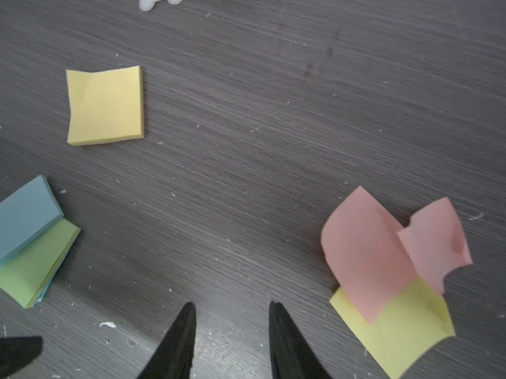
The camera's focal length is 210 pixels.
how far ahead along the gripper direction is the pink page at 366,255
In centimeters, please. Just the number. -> 7.1
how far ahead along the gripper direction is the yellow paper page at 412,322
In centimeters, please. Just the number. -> 4.4
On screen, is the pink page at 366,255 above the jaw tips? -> yes
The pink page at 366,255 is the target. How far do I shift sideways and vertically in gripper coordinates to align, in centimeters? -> right: 10.5 and down: 3.3
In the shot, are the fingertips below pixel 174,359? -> no
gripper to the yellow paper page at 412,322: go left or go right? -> right
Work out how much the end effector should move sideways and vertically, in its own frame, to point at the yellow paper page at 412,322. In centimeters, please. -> right: 13.7 and down: 7.1
